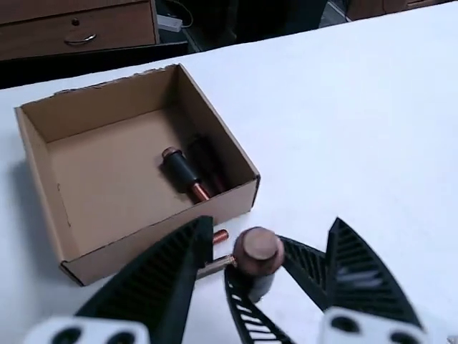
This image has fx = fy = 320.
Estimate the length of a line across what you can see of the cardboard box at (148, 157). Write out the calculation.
Real span ≈ 14.3 cm
Edge pixels: (40, 200), (226, 128)
Span in pixels = √((226 − 40)² + (200 − 128)²) = 199 px
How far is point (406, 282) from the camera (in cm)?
25.9
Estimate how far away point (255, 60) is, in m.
0.38
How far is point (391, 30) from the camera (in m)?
0.44
